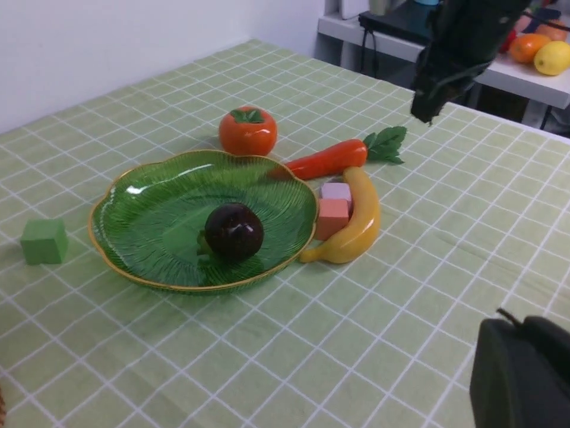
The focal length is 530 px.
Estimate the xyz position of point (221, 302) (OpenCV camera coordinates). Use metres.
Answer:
(-0.059, 0.082, 0.500)

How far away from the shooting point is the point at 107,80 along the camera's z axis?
2.667 ft

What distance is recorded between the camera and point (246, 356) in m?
0.453

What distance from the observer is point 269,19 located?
3.302ft

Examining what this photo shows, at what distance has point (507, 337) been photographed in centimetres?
10.2

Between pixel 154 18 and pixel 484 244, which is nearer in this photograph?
pixel 484 244

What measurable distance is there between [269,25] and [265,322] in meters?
0.697

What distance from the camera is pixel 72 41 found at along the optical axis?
74.3 centimetres

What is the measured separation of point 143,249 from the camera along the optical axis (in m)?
0.551

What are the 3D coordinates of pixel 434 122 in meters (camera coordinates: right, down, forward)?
(0.225, -0.137, 0.798)

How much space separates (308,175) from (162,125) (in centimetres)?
23.8

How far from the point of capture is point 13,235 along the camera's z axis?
567 millimetres

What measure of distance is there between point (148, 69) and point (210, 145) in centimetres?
22.4

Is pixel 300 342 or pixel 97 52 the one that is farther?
pixel 97 52

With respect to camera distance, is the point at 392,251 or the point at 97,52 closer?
the point at 392,251

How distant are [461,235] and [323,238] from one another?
6.13 inches

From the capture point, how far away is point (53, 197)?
2.038 ft

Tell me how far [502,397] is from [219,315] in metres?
0.412

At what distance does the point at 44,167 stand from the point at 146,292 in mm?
262

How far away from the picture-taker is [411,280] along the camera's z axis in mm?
530

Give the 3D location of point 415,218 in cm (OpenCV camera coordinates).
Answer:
(15.0, 0.5, 61.0)
